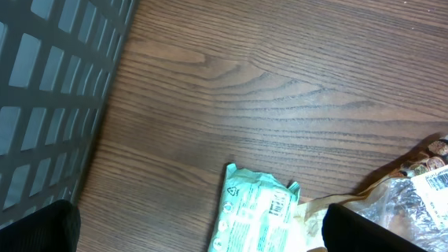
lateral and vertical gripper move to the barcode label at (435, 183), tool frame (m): right by 0.220, down by 0.079
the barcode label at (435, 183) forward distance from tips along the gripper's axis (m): 0.116
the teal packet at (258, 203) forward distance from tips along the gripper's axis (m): 0.126
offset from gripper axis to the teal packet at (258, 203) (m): right by 0.062, down by 0.112
